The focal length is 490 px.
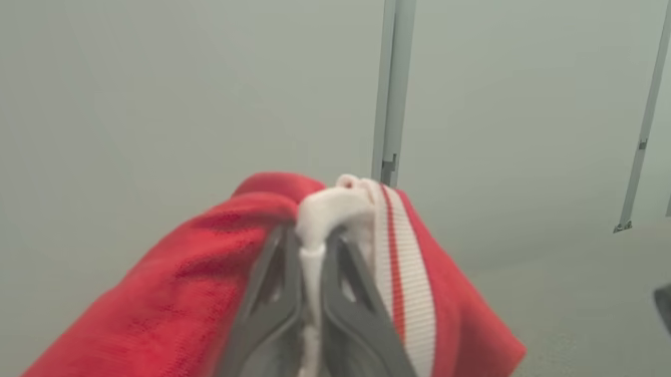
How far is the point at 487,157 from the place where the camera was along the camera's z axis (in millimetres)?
1129

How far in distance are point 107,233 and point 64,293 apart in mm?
97

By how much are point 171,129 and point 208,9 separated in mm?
174

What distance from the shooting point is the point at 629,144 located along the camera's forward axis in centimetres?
147.1

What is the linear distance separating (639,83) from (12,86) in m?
1.510

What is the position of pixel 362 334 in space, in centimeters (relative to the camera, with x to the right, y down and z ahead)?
(0.4, 2.2, 7.2)

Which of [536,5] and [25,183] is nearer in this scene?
[25,183]

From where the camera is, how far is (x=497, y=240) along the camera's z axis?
1232 mm

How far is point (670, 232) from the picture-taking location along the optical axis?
0.960m

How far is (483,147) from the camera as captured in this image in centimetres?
111.2

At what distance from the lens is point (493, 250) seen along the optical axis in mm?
1234

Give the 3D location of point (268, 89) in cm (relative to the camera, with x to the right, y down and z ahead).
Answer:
(-10.3, -15.3, 76.0)

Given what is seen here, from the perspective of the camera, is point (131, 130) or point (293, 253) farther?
point (131, 130)

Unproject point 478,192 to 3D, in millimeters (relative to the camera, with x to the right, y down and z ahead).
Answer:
(333, 9, 1144)

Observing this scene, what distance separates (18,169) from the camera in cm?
57.2

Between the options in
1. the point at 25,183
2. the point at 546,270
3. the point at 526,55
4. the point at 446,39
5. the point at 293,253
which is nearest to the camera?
the point at 293,253

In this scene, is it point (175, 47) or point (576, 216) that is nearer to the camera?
point (175, 47)

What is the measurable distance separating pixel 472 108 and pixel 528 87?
18.1 centimetres

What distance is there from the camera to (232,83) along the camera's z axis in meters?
0.721

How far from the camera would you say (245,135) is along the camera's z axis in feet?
2.471

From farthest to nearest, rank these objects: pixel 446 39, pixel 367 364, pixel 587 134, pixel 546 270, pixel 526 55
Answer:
pixel 587 134, pixel 526 55, pixel 446 39, pixel 546 270, pixel 367 364

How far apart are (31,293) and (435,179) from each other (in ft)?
2.518

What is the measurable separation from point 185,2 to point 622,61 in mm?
1175
